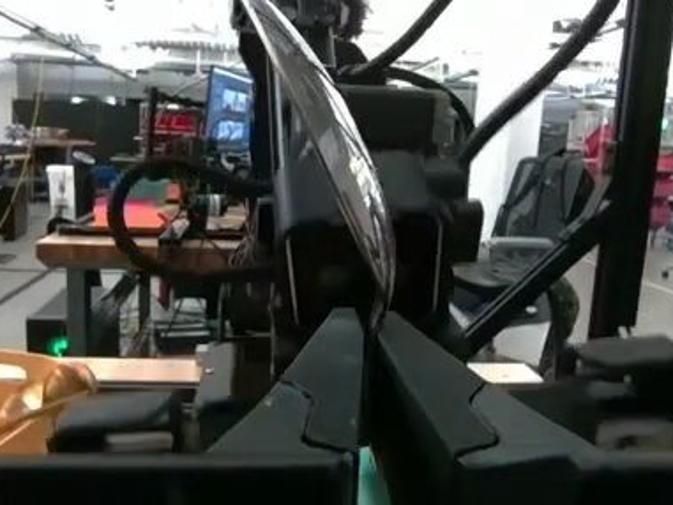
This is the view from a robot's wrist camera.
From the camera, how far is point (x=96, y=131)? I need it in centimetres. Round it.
500

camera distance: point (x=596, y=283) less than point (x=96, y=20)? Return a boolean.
True

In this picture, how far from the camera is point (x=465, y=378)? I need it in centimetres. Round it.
8

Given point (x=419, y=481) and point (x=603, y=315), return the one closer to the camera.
point (x=419, y=481)

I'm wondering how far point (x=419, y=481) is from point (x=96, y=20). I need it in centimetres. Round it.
558

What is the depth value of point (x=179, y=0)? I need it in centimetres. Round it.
485

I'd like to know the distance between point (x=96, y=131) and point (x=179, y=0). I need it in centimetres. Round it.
136

